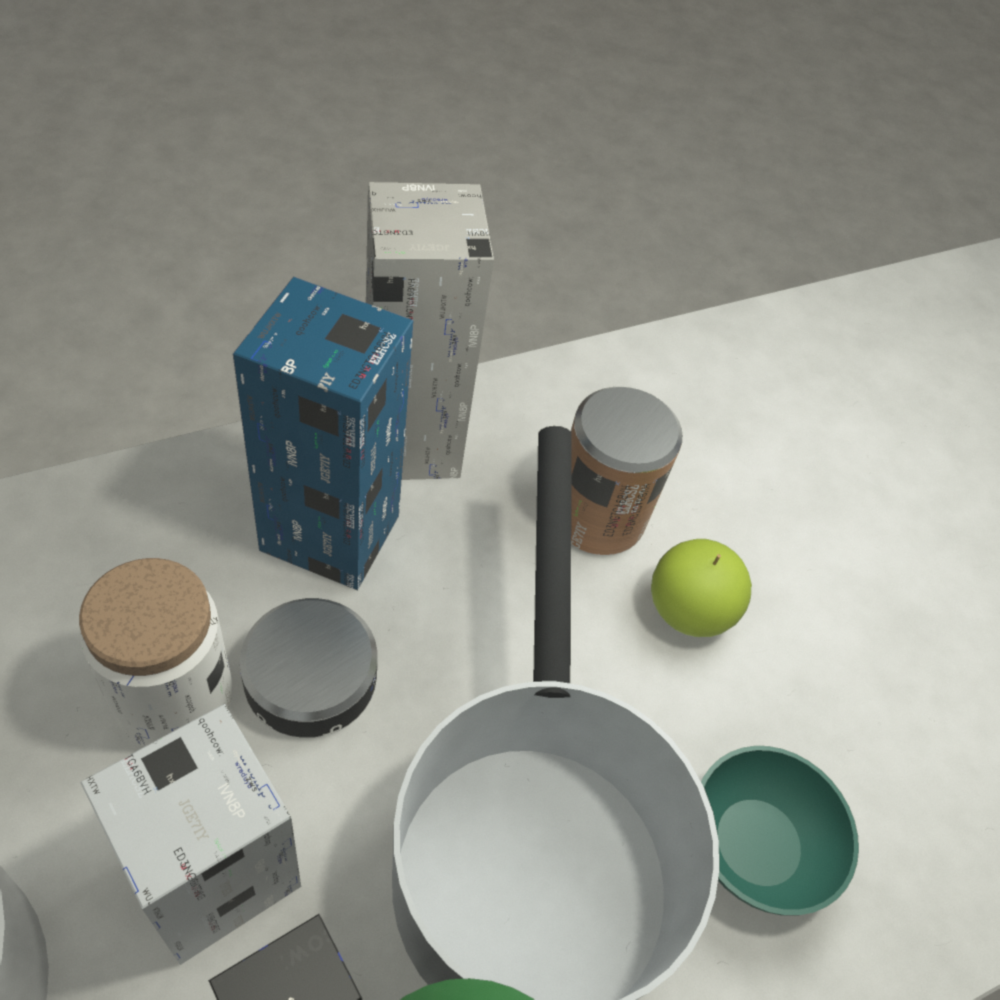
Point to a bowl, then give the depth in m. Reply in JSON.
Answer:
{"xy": [780, 831], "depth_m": 0.624}

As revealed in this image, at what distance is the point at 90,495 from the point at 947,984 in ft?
2.092

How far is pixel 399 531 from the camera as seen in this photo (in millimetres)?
723

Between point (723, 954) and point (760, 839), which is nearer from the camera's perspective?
point (723, 954)

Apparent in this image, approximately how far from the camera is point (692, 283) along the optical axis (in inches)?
74.87

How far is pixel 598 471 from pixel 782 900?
28.4 centimetres

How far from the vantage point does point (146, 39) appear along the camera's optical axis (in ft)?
7.028

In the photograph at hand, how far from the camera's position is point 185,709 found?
57.0 cm

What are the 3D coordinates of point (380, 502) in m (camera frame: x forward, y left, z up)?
(0.657, 0.079, -0.002)

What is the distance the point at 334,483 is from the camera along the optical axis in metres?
0.598

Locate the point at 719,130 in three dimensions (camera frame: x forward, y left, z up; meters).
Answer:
(2.211, -0.488, 0.821)

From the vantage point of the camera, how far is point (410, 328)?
570 mm

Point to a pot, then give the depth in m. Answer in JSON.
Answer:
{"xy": [552, 819], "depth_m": 0.610}

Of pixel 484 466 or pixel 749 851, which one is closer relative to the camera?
pixel 749 851

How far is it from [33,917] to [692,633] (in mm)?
427

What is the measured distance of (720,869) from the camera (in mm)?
598

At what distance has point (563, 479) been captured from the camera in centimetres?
62.0

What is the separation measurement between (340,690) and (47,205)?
1543 millimetres

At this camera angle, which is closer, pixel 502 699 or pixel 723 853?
pixel 502 699
